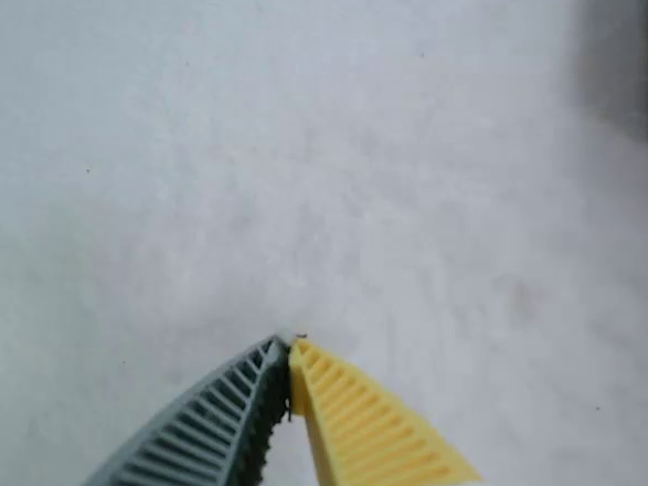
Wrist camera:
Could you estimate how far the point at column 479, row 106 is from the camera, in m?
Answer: 0.205 meters
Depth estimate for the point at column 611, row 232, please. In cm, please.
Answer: 17.6 centimeters
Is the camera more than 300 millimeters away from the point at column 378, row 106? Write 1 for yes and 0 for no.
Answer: 0
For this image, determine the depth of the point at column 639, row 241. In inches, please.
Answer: 6.8 inches
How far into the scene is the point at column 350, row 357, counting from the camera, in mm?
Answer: 169 millimeters
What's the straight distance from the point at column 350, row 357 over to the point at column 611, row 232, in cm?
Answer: 10.0 centimeters
